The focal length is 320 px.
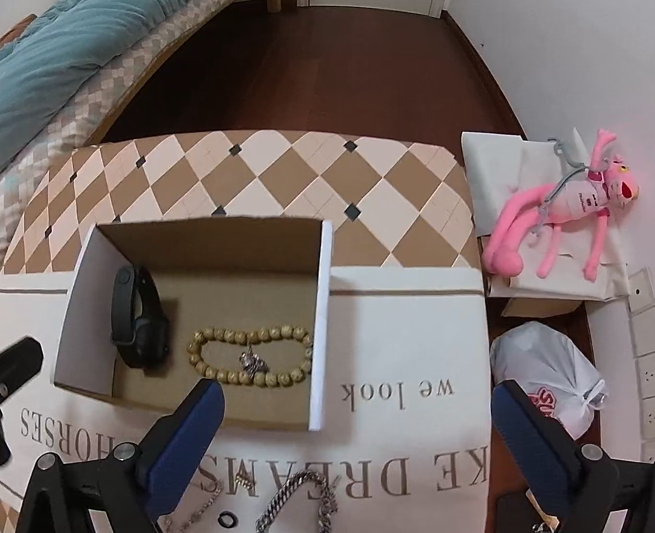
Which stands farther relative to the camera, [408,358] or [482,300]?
[482,300]

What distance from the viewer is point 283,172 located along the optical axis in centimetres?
30.4

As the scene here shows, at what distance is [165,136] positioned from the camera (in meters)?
0.337

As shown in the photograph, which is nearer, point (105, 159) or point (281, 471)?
point (281, 471)

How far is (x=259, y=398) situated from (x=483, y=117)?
4.214 ft

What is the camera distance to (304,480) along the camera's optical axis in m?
0.184

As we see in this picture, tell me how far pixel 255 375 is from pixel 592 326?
30.62 inches

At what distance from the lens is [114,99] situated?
0.476 meters

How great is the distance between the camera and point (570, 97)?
620 mm

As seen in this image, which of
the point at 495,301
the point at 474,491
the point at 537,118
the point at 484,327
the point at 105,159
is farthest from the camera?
the point at 537,118

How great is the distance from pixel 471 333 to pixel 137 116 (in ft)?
4.682

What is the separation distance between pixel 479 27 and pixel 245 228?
1695mm

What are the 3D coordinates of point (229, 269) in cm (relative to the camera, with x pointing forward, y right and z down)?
(24.7, -7.7, 0.1)

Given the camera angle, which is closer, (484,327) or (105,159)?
(484,327)

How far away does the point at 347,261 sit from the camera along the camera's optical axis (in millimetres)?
260

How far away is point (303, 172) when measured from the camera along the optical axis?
30.3 centimetres

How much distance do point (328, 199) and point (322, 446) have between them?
20.4 centimetres

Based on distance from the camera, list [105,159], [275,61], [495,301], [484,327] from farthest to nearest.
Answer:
[275,61] → [495,301] → [105,159] → [484,327]

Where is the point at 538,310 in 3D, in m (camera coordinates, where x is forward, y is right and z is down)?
(0.587, 0.454, 0.089)

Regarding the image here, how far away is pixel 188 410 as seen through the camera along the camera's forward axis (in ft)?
0.263

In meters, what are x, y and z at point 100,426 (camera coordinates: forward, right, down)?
(0.194, -0.193, 0.125)

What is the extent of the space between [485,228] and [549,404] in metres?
0.377

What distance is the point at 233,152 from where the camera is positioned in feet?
1.046
